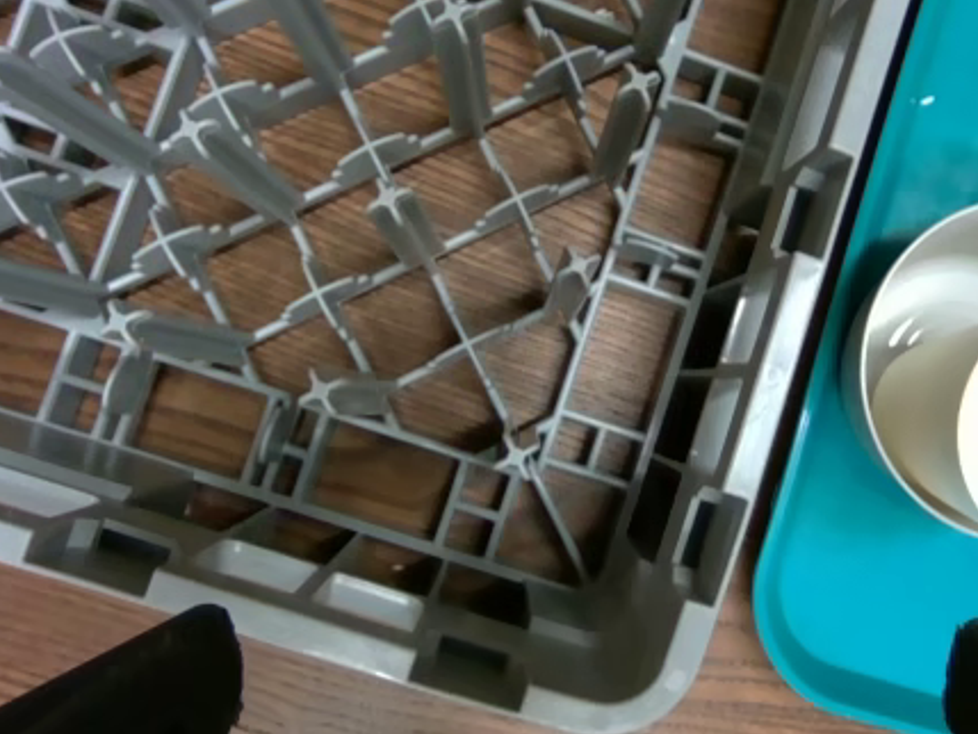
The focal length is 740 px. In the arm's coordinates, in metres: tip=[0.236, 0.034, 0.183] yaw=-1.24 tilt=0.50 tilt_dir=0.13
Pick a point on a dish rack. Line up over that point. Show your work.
Dish rack: pixel (39, 482)
Spot straight below the gripper: (539, 490)
Offset right in the image ≈ -0.143 m
Offset up in the image ≈ 0.008 m
Image right, in the arm's axes = (cos(yaw), sin(yaw)) = (cos(-1.24), sin(-1.24)) = (0.325, -0.946)
Image up, in the arm's axes = (-sin(yaw), cos(yaw)) = (0.946, 0.325)
Move = offset right × image right + offset up × image up = -0.143 × (0.325, -0.946) + 0.008 × (0.946, 0.325) = (-0.039, 0.138) m
Goal = tip + move = (0.236, 0.034) + (-0.039, 0.138) = (0.197, 0.172) m
Distance to move = √((-0.039)² + 0.138²) = 0.143 m
Lined up before moving (within 0.02 m)? 0.143 ≥ 0.02, so no
